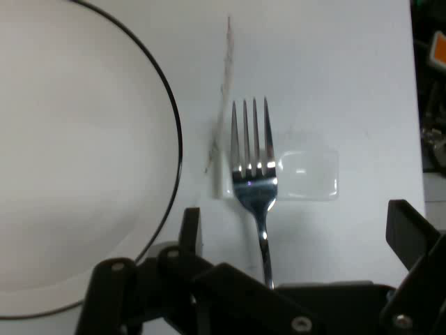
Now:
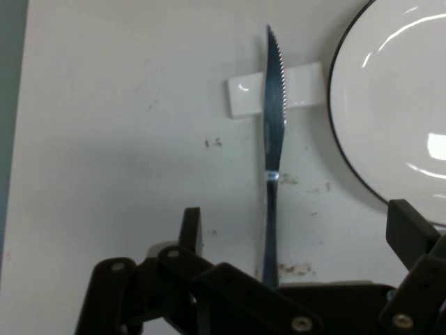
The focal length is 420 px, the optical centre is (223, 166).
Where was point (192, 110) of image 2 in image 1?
out of view
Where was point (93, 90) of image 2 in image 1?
out of view
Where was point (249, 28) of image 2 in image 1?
out of view
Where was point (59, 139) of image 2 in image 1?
out of view
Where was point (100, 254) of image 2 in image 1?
out of view
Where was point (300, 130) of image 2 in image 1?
out of view
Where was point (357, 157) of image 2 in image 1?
out of view
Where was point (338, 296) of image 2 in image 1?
on the gripper
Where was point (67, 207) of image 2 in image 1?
out of view
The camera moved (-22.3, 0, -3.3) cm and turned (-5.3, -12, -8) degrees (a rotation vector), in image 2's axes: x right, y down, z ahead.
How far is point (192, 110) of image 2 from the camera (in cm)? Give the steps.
Same point in image 1: out of view, so can't triangulate
Depth by eye ≈ 34.4 cm
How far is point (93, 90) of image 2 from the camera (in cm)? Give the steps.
Same point in image 1: out of view, so can't triangulate
Depth by eye ≈ 35.6 cm
